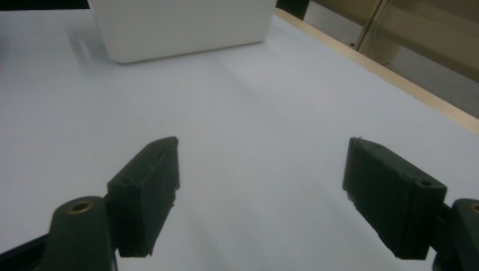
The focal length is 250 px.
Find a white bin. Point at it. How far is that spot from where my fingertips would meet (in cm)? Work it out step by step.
Where the fingertips would meet: pixel (258, 149), depth ≈ 11.2 cm
White bin: pixel (177, 26), depth ≈ 33.6 cm
Forward = object depth - fingertip depth = 33.6 - 11.2 = 22.4 cm
Right of the fingertips ≈ -9.3 cm
Down from the fingertips ≈ -15.6 cm
Distance = √(forward² + right² + down²) = √(22.4² + (-9.3)² + (-15.6)²) = 28.8 cm
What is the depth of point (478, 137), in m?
0.322
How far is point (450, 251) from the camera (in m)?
0.063
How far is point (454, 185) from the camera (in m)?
0.255
